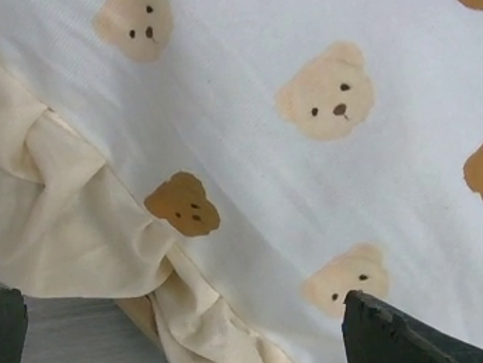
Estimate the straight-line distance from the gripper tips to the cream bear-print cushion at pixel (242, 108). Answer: 0.093 meters
